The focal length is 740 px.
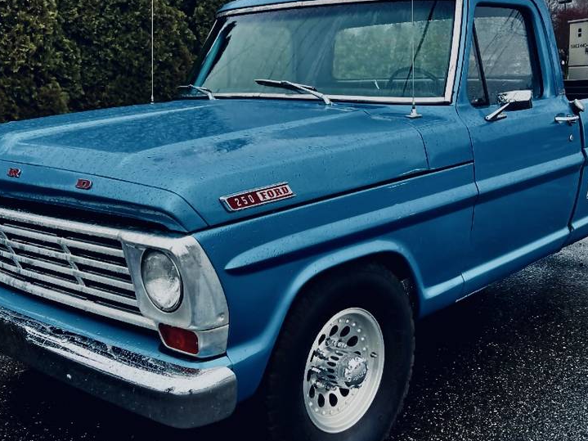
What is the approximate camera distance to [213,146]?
267 cm

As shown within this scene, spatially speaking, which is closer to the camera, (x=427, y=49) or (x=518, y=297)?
(x=427, y=49)

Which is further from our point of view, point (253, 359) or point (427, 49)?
point (427, 49)

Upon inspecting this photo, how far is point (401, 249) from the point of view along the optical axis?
301 centimetres

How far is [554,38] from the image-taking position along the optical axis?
4.20 m

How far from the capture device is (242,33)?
4138 millimetres

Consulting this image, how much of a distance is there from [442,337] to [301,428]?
2001 millimetres

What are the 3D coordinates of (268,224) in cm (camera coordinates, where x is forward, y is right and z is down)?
(248, -8, 1)

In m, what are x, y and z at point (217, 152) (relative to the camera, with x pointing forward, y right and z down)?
(2.59, -0.26, -0.24)

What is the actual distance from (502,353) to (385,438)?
132cm

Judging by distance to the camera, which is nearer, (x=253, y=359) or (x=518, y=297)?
(x=253, y=359)

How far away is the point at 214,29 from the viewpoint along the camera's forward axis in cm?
441

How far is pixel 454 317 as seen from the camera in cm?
485

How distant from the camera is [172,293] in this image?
236cm

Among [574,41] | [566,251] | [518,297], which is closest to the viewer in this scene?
[518,297]

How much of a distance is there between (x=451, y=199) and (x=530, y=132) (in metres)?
0.84

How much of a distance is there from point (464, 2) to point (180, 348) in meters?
2.19

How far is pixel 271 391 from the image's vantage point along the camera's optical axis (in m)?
2.56

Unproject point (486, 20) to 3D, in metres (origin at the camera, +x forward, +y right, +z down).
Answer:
(3.69, 0.96, -1.00)

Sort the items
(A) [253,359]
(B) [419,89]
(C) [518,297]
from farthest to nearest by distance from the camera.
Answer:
1. (C) [518,297]
2. (B) [419,89]
3. (A) [253,359]

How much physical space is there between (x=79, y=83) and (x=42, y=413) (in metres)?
5.12

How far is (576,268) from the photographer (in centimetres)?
587

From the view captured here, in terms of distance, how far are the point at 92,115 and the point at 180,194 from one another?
1.54m
